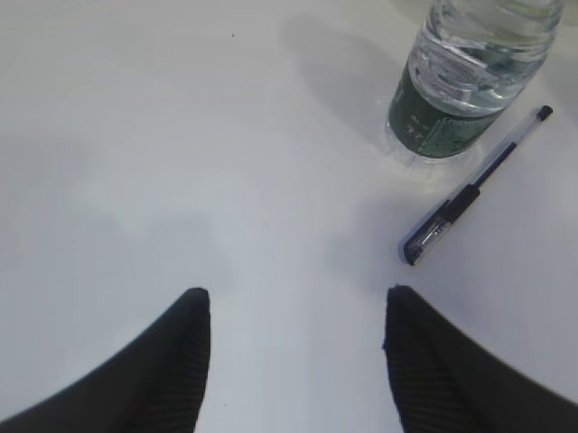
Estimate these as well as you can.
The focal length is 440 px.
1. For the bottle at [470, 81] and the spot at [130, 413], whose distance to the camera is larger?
bottle at [470, 81]
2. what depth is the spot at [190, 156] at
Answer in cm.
31.5
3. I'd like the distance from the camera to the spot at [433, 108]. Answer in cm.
23.3
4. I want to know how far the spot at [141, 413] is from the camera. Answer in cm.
7.1
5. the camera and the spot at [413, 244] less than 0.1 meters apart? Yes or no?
no
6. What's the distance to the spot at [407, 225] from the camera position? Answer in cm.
29.8
